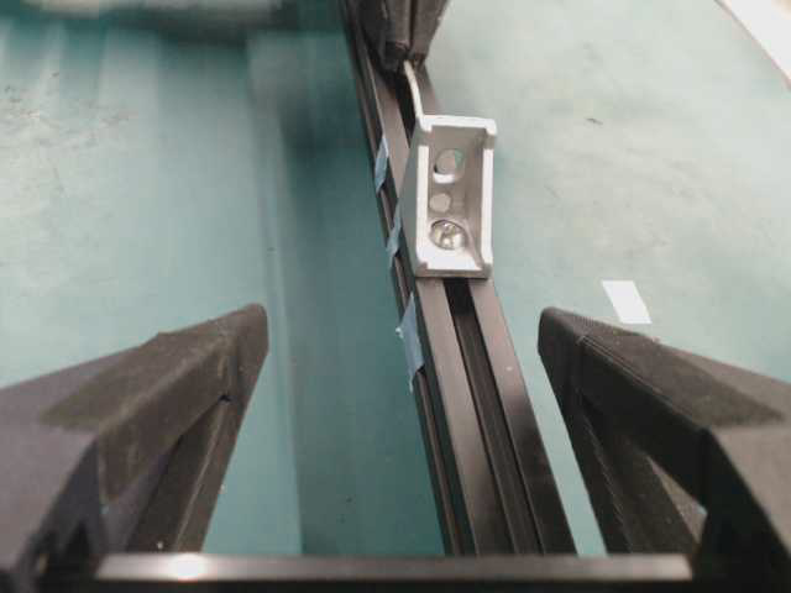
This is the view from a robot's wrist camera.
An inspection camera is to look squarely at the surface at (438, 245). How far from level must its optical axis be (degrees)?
84

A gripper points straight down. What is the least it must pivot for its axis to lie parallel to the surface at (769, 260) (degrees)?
90

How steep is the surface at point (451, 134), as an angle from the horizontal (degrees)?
82

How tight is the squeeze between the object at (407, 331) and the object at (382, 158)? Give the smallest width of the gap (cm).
5

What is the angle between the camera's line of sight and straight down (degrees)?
45

